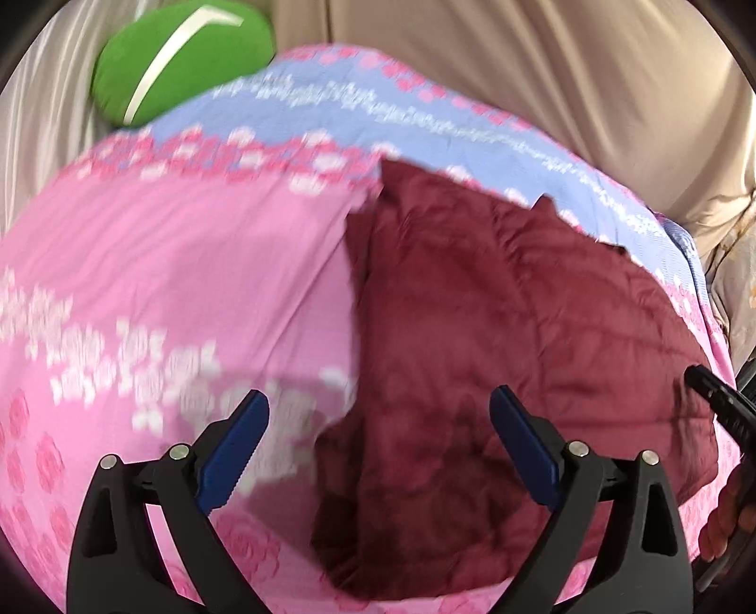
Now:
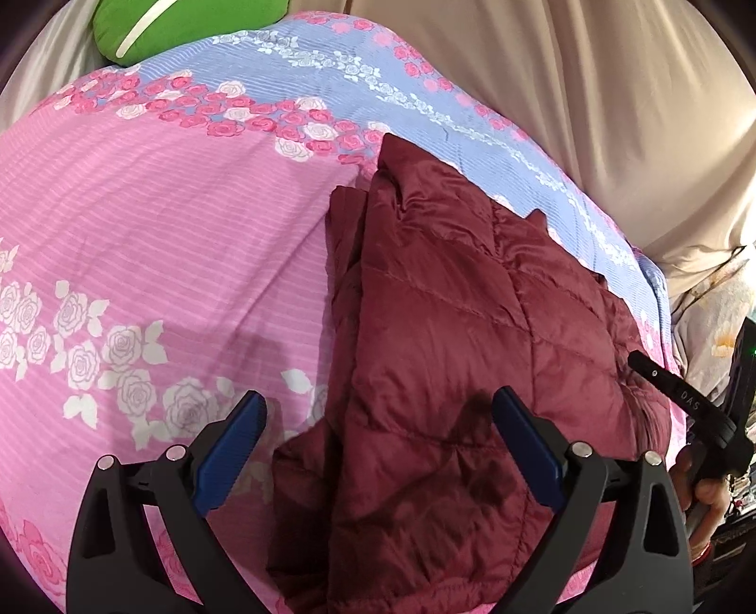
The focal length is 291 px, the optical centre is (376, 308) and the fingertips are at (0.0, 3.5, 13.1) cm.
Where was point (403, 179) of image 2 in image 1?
[402, 198]
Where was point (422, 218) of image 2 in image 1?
[421, 231]
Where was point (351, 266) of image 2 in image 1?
[366, 280]
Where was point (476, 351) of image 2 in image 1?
[476, 339]
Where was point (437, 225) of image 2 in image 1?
[435, 234]
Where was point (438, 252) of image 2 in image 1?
[437, 260]
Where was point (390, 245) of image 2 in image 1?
[391, 262]
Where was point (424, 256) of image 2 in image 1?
[423, 265]
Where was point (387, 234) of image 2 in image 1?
[389, 252]
